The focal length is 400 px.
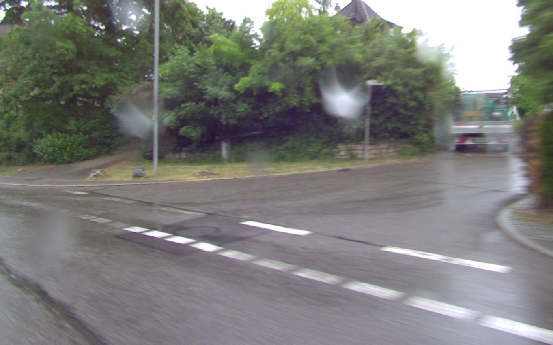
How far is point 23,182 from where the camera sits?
18.8 meters

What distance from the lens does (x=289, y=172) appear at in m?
14.5

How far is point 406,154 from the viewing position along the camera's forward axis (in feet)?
51.7

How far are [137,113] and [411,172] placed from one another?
12.7 m

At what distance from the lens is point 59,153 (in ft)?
73.2

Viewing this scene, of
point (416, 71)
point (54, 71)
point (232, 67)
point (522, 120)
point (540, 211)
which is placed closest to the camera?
point (540, 211)

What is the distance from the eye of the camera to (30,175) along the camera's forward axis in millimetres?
20952

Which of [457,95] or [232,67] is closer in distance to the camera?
[457,95]

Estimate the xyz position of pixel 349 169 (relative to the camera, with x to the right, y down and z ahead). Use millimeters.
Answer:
(2622, -119, 14323)

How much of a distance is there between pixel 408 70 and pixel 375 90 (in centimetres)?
139

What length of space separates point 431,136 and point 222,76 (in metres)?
9.33

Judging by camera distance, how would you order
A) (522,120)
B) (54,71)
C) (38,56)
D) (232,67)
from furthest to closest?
(54,71) → (38,56) → (232,67) → (522,120)

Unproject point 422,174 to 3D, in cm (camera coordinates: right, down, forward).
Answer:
(451, 7, 1224)

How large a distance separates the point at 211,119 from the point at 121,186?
5.20 meters

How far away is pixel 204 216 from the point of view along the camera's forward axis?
61.1 ft

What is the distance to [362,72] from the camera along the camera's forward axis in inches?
633

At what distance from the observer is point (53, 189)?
15113 mm

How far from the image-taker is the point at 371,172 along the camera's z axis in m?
13.4

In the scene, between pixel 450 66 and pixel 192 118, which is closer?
pixel 450 66

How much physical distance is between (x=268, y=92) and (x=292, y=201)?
7.37m

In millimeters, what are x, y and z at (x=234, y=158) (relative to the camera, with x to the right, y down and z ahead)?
(-1838, -631, 18337)

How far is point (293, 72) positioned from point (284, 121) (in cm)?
202

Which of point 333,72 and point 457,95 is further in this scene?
point 457,95
